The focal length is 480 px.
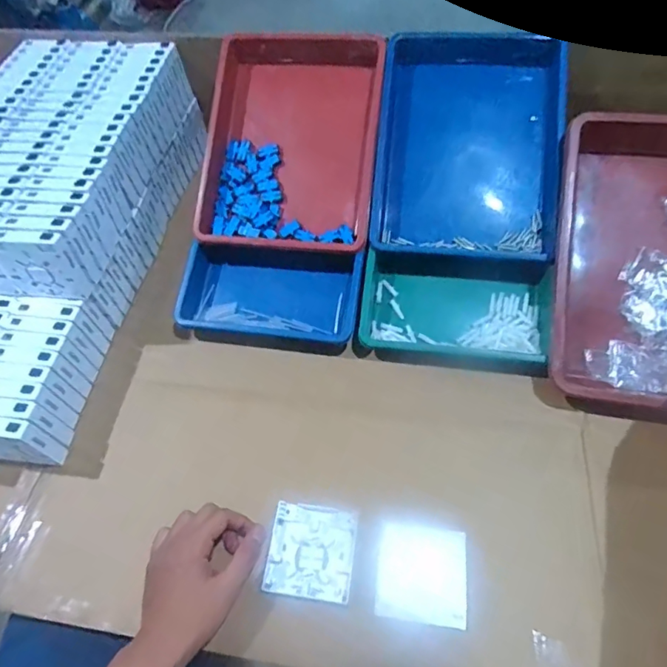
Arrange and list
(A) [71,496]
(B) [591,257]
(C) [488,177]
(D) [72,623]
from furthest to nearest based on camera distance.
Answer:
(C) [488,177] > (B) [591,257] > (A) [71,496] > (D) [72,623]

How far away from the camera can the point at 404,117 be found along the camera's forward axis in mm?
659

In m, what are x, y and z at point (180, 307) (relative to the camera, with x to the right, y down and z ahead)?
(-0.206, -0.035, 0.646)

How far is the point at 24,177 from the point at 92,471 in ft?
1.216

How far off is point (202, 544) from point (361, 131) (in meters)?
0.556

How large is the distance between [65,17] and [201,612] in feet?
7.956

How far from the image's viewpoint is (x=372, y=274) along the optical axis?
63.3 cm

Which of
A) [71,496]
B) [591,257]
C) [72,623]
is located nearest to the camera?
[72,623]

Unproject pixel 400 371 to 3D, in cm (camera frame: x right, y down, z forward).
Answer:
(8.6, 4.9, 62.2)

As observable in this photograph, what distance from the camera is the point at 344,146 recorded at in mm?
681

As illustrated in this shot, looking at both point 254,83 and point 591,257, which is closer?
point 591,257

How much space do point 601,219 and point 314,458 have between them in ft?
1.551

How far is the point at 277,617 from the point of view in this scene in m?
0.476

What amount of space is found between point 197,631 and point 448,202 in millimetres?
585

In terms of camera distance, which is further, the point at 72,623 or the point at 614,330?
the point at 614,330

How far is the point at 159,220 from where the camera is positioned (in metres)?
0.739

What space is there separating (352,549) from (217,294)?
1.232 feet

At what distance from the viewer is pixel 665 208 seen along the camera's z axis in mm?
600

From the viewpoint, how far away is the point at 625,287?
23.15 inches

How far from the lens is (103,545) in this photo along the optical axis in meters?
0.527

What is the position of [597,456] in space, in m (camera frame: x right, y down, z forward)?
(0.290, 0.136, 0.530)

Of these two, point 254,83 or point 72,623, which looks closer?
point 72,623

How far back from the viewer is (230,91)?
703mm
